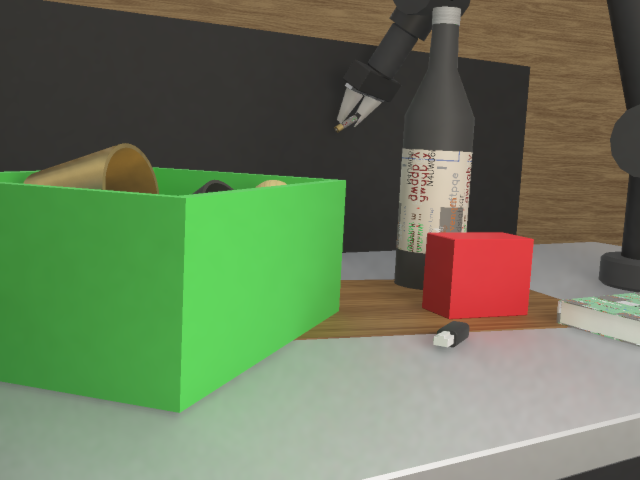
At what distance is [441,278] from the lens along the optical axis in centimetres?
71.6

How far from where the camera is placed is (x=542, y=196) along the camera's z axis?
174.52 inches

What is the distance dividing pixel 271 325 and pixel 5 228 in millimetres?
192

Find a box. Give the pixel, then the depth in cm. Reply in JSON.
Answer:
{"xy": [477, 275], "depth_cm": 71.0}

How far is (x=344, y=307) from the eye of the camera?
2.408 ft

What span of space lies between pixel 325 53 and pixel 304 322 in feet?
2.433

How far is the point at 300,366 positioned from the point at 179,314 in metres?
0.137

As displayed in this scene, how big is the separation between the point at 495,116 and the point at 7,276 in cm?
118.4

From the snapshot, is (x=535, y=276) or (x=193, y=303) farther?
(x=535, y=276)

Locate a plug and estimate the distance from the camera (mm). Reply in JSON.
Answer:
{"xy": [451, 334], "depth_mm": 611}

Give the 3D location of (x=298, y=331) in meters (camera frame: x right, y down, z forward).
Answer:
(-0.017, 0.072, 0.615)

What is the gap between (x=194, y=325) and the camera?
0.443 m

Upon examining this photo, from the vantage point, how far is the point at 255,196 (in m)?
0.510

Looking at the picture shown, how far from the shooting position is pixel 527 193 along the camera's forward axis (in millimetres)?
4397

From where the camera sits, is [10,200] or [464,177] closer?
[10,200]

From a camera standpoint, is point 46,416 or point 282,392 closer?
point 46,416

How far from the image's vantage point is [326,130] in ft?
4.235

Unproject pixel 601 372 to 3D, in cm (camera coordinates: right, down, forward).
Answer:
(20.3, 9.6, 56.3)

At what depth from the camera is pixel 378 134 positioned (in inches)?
53.14
